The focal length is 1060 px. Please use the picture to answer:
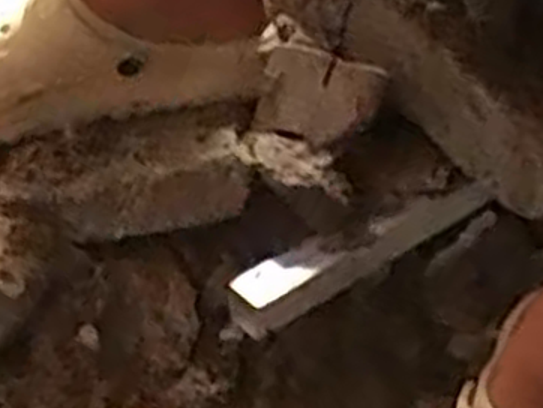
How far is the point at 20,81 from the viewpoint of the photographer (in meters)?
0.629

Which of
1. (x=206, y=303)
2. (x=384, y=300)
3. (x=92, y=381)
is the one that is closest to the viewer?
(x=92, y=381)

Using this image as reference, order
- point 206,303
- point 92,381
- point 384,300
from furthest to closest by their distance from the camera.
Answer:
point 384,300
point 206,303
point 92,381

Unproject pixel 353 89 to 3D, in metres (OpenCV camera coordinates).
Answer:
(0.048, -0.068, 0.635)

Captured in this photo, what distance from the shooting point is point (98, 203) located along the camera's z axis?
24.14 inches

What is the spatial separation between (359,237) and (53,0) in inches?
8.94

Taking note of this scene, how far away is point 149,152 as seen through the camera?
636 millimetres

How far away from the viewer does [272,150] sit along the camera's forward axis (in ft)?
2.080

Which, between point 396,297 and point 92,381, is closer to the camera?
point 92,381

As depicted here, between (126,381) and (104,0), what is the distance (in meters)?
0.225

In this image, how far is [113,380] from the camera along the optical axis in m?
0.577

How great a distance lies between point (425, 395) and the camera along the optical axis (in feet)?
2.086

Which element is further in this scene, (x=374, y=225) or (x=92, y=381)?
(x=374, y=225)

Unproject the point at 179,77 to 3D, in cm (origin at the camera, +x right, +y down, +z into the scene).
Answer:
(-5.8, -8.0, 66.5)

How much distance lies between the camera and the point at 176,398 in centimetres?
58.4

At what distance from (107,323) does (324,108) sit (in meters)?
0.184

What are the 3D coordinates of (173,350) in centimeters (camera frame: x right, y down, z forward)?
(-5.7, 8.4, 60.6)

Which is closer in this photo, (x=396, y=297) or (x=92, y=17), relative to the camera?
(x=92, y=17)

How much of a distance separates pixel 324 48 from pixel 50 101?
172 mm

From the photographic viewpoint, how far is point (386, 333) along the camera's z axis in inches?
27.25

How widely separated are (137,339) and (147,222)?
0.069m

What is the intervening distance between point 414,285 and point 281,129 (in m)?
0.139

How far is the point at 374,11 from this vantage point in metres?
0.656
